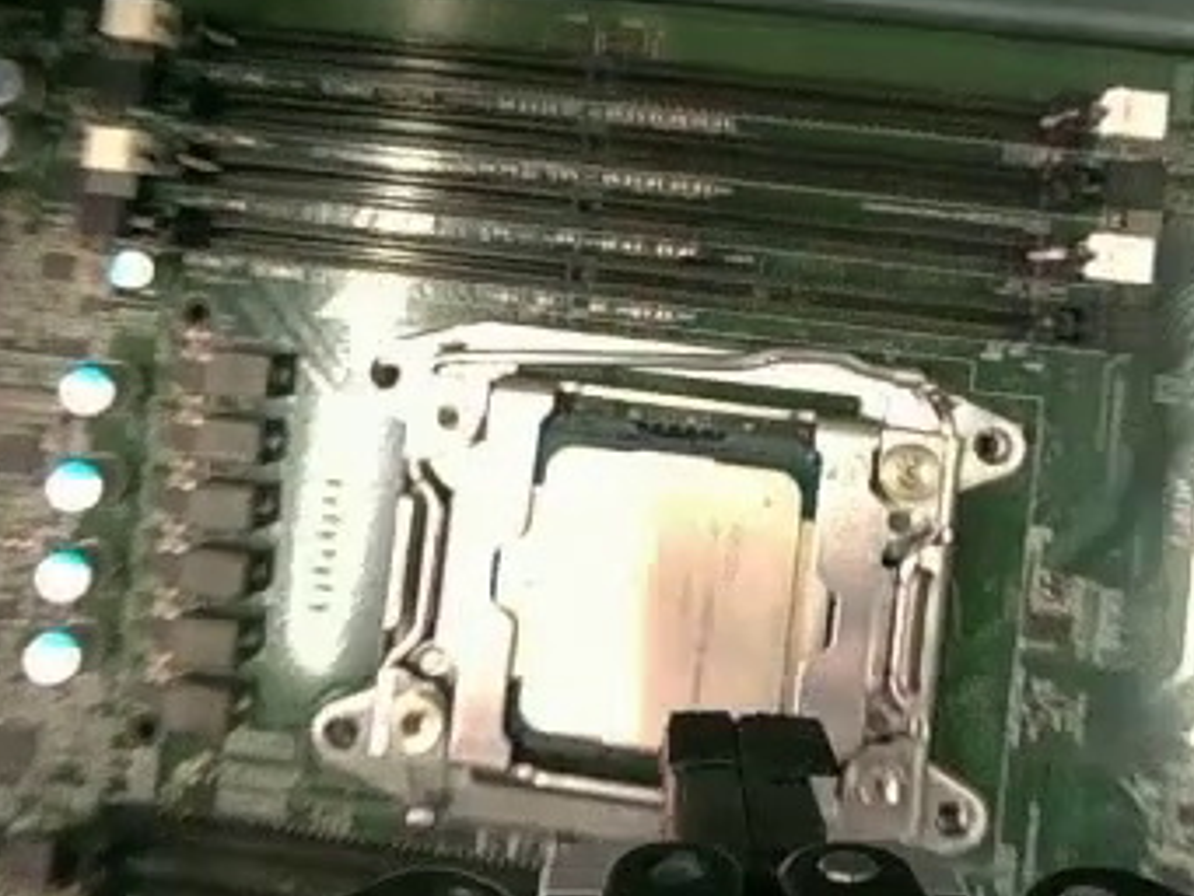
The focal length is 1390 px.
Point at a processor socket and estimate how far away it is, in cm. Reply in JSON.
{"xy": [646, 533], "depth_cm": 20.9}
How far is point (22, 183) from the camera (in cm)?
22.8
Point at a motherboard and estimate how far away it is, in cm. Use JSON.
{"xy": [187, 439], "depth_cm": 22.2}
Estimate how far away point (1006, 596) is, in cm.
21.2
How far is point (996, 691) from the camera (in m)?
0.211
